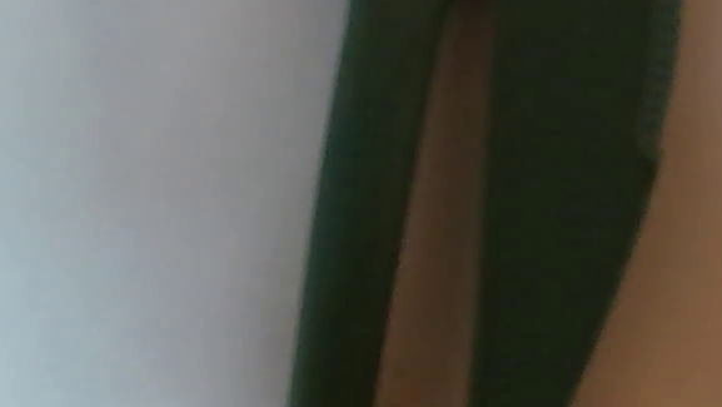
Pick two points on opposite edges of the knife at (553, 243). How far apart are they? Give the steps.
Real size ≈ 1.2 cm
Opposite edges: (482, 237), (632, 251)
Apparent size = √((632 − 482)² + (251 − 237)²) = 151 px
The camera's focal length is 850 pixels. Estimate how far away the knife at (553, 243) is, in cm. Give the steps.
Distance = focal length × real size ÷ apparent size = 850 × 1.2 ÷ 151 = 6.8 cm
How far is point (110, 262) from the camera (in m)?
0.077
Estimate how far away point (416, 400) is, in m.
0.078
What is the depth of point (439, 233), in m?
0.073
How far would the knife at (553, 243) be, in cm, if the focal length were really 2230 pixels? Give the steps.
Distance = focal length × real size ÷ apparent size = 2230 × 1.2 ÷ 151 = 17.7 cm
